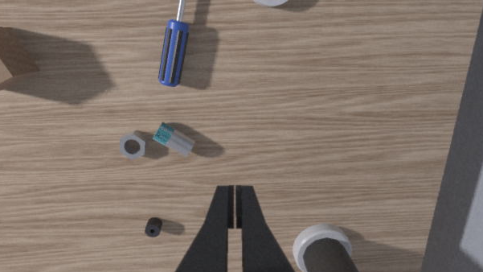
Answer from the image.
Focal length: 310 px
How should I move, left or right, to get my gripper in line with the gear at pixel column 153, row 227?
Should be left.
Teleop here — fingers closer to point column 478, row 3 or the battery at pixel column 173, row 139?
Closer one's the battery at pixel column 173, row 139.
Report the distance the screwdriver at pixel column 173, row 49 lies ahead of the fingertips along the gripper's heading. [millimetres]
It's 257 mm.
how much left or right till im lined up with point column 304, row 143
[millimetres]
Looks like 99 mm to the right.
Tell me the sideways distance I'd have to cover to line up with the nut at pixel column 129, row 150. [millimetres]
142 mm to the left, approximately.
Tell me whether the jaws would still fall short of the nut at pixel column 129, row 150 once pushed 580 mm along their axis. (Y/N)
N
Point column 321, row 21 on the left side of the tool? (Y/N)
N
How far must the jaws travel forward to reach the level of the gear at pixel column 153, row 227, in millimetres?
Something like 197 mm.
